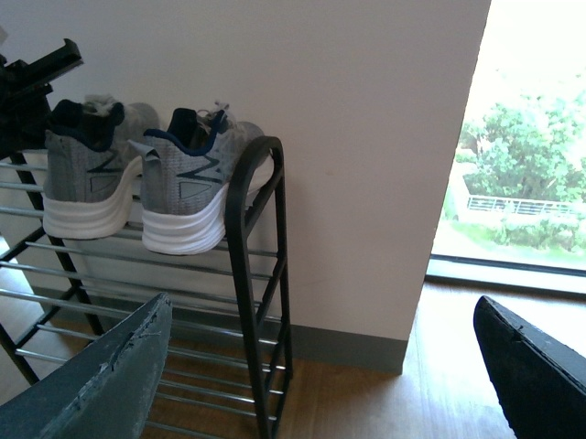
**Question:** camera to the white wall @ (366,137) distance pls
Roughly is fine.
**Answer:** In this image, the depth of the white wall @ (366,137) is roughly 55 centimetres.

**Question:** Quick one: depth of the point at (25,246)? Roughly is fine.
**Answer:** From the viewpoint of this photo, the point at (25,246) is 68 centimetres away.

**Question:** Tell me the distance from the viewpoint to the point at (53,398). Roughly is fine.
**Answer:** From where the picture was taken, the point at (53,398) is about 6 centimetres away.

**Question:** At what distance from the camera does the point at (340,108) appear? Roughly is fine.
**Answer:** From the viewpoint of this photo, the point at (340,108) is 53 centimetres away.

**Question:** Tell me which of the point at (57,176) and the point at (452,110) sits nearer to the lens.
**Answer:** The point at (57,176) and the point at (452,110) differ in depth, and the closer of them is the point at (57,176).

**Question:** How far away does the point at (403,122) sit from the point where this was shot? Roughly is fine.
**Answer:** The point at (403,122) appears at a camera distance of 53 centimetres.

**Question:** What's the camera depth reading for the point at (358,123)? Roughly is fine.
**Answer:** The photo places the point at (358,123) at a depth of 54 centimetres.

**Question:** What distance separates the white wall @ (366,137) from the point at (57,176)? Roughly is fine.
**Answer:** The direct distance between the white wall @ (366,137) and the point at (57,176) works out to 40 centimetres.

